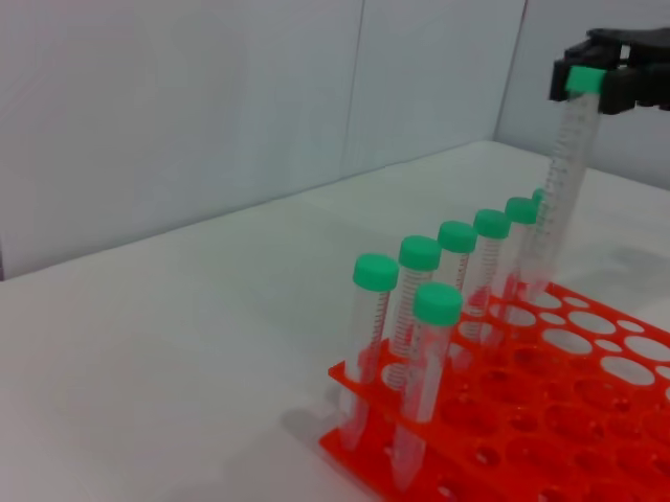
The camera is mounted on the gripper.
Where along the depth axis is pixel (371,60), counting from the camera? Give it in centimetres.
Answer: Approximately 70.3cm.
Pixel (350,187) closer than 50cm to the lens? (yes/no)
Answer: no
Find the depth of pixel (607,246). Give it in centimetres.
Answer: Depth: 66.7cm.
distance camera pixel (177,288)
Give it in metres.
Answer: It's 0.483m away.
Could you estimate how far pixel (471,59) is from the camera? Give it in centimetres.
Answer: 87.2cm from the camera.
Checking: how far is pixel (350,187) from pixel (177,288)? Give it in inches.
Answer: It comes to 11.9in.
